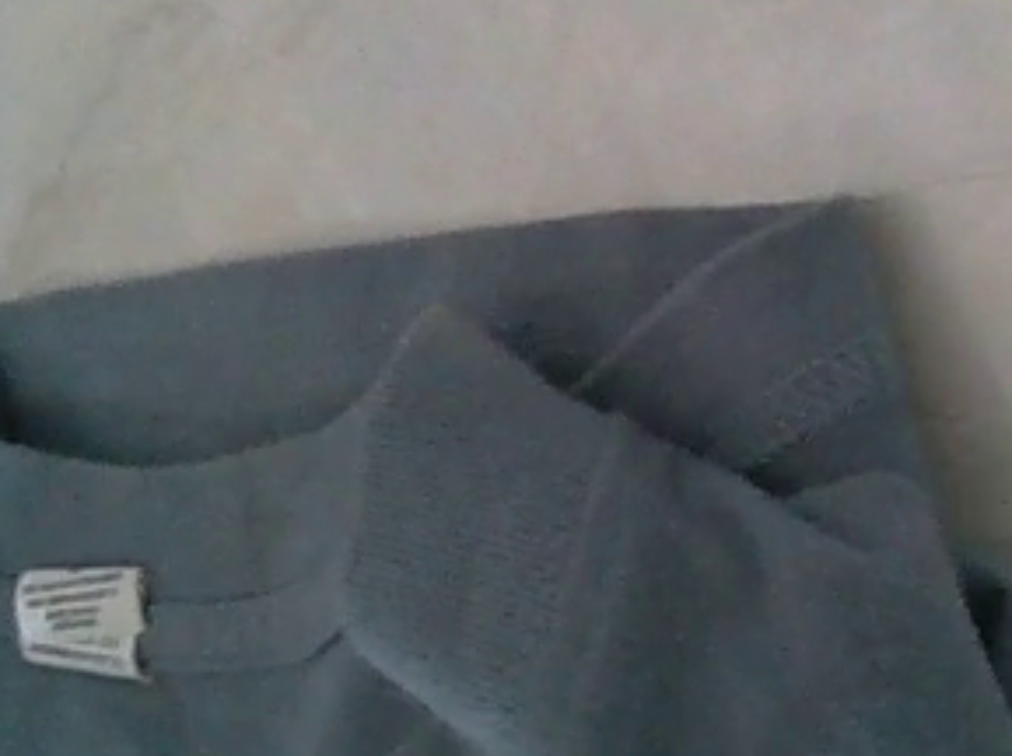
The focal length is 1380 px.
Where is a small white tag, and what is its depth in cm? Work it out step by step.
Pixel: (78, 614)
Edge pixels: (80, 568), (80, 670)
Apparent span = 670 - 568 = 102 px
True span ≈ 1.7 cm
Depth = focal length × true span / apparent span = 1380 × 1.7 / 102 = 23.0 cm
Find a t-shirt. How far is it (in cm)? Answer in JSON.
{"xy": [593, 701], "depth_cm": 13.6}
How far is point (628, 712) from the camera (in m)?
0.136
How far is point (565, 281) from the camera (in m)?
0.173
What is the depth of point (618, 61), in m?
0.168
